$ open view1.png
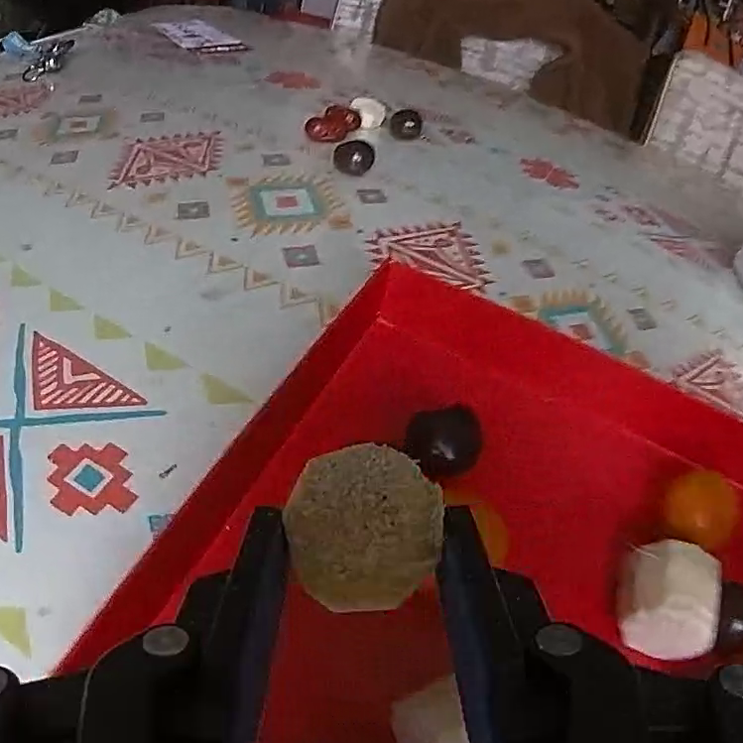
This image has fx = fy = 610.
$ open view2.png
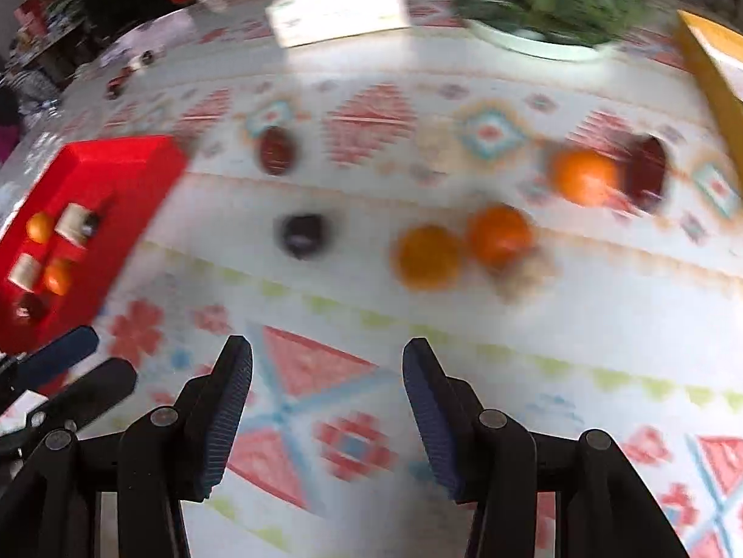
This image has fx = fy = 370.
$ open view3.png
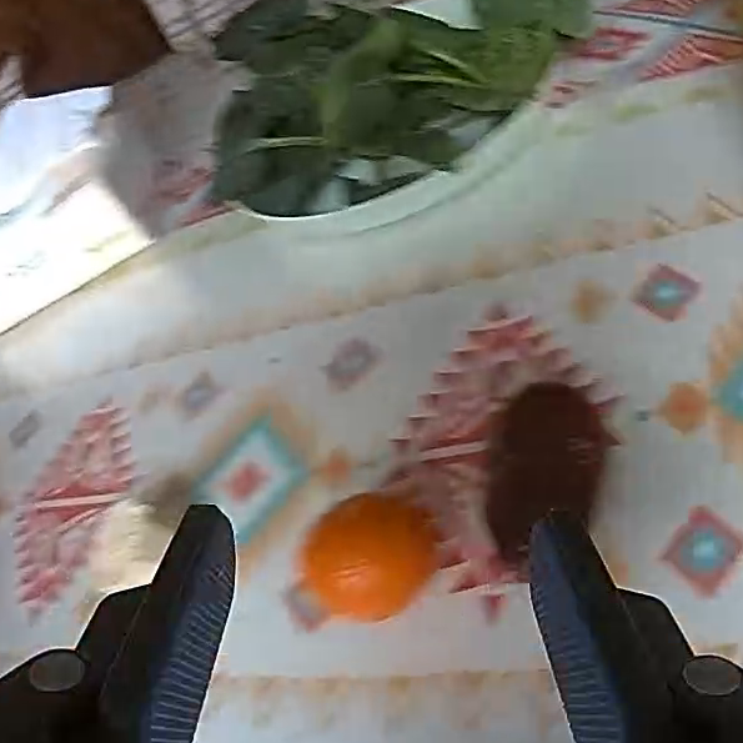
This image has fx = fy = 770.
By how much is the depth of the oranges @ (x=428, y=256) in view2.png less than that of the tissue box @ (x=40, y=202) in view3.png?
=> 22.6 centimetres
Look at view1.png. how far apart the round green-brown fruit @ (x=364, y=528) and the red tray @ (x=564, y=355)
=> ~17.0 centimetres
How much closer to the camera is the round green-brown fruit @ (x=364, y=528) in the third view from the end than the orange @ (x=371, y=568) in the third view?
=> 7.7 centimetres
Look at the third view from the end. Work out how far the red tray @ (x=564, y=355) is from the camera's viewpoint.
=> ~25.4 centimetres
